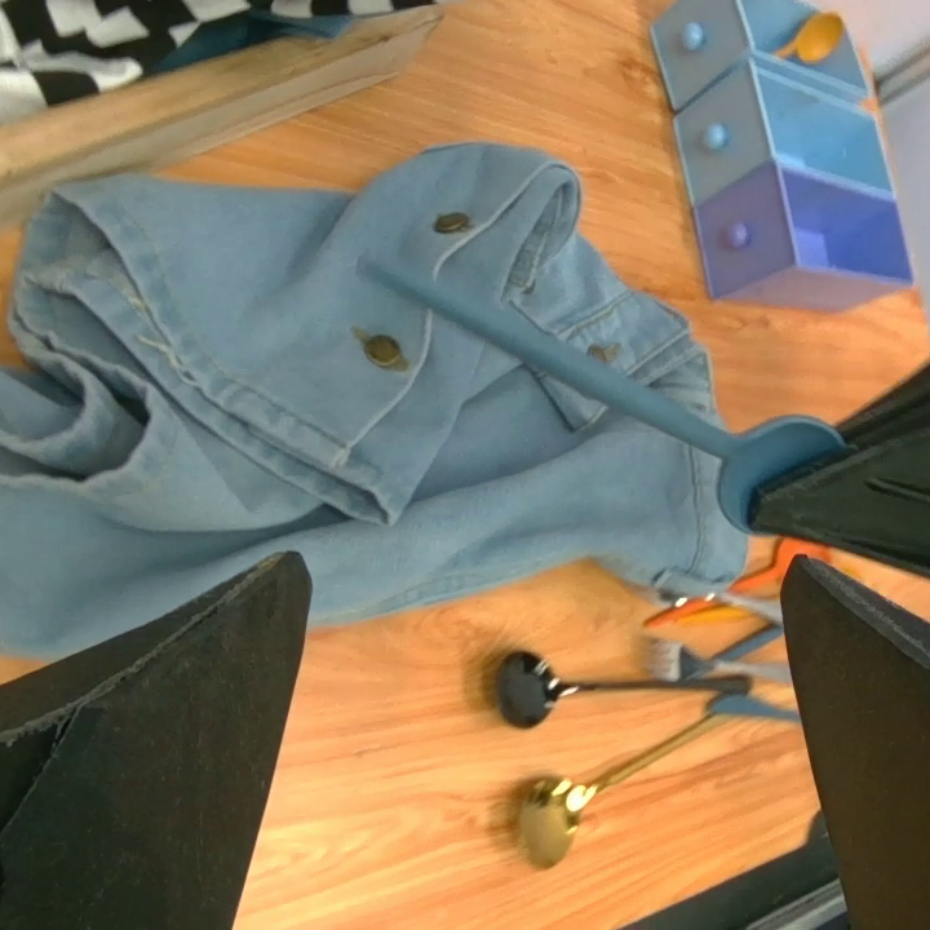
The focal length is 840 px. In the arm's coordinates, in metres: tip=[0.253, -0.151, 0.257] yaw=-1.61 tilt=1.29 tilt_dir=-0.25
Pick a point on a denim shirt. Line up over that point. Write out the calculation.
Denim shirt: pixel (65, 466)
Where the gripper would land: (177, 682)
Gap right in the image ≈ -0.061 m
Gap up in the image ≈ 0.063 m
Image right, in the arm's axes = (cos(yaw), sin(yaw)) = (cos(-1.61), sin(-1.61)) = (-0.039, -0.999)
Image up, in the arm's axes = (-sin(yaw), cos(yaw)) = (0.999, -0.039)
Move = gap right × image right + gap up × image up = -0.061 × (-0.039, -0.999) + 0.063 × (0.999, -0.039) = (0.065, 0.058) m
Target = tip + move = (0.253, -0.151) + (0.065, 0.058) = (0.318, -0.093) m
Length of the move = √(0.065² + 0.058²) = 0.087 m
Lined up to begin with (within 0.02 m)? 0.087 ≥ 0.02, so no
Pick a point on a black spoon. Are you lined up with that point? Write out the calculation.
Black spoon: pixel (530, 686)
Where the gripper would land: (177, 682)
Gap right in the image ≈ 0.160 m
Gap up in the image ≈ 0.008 m
Image right, in the arm's axes = (cos(yaw), sin(yaw)) = (cos(-1.61), sin(-1.61)) = (-0.039, -0.999)
Image up, in the arm's axes = (-sin(yaw), cos(yaw)) = (0.999, -0.039)
Move = gap right × image right + gap up × image up = 0.160 × (-0.039, -0.999) + 0.008 × (0.999, -0.039) = (0.002, -0.160) m
Target = tip + move = (0.253, -0.151) + (0.002, -0.160) = (0.255, -0.311) m
Length of the move = √(0.002² + (-0.160)²) = 0.160 m
Lined up (within 0.02 m)? 0.160 ≥ 0.02, so no
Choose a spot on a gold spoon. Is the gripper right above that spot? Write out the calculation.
Gold spoon: pixel (553, 805)
Where the gripper would land: (177, 682)
Gap right in the image ≈ 0.177 m
Gap up in the image ≈ -0.047 m
Image right, in the arm's axes = (cos(yaw), sin(yaw)) = (cos(-1.61), sin(-1.61)) = (-0.039, -0.999)
Image up, in the arm's axes = (-sin(yaw), cos(yaw)) = (0.999, -0.039)
Move = gap right × image right + gap up × image up = 0.177 × (-0.039, -0.999) + (-0.047) × (0.999, -0.039) = (-0.054, -0.175) m
Target = tip + move = (0.253, -0.151) + (-0.054, -0.175) = (0.199, -0.326) m
Length of the move = √((-0.054)² + (-0.175)²) = 0.183 m
Lined up (within 0.02 m)? 0.183 ≥ 0.02, so no
